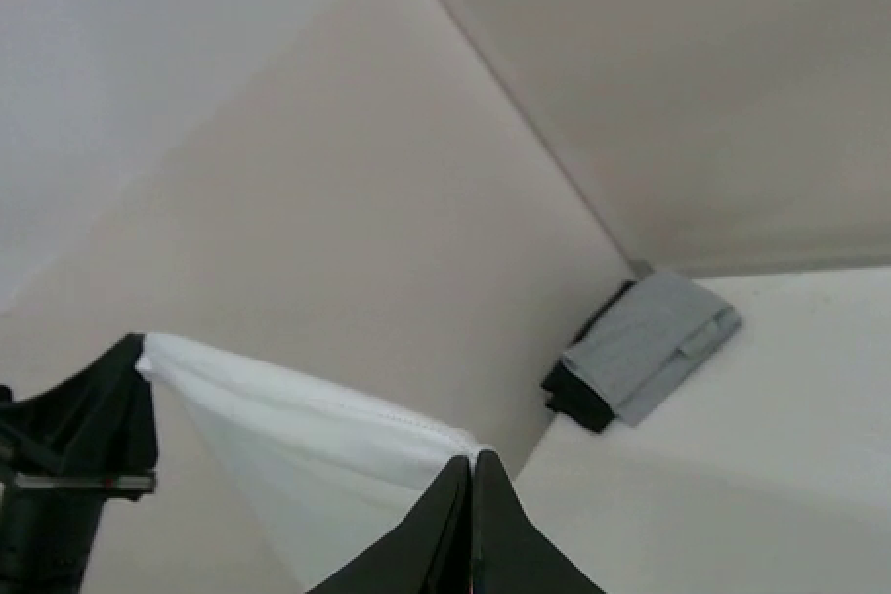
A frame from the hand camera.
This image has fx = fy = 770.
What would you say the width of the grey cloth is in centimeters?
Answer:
That'd be about 17.8 cm.
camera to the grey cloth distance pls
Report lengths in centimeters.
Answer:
92.3 cm from the camera.
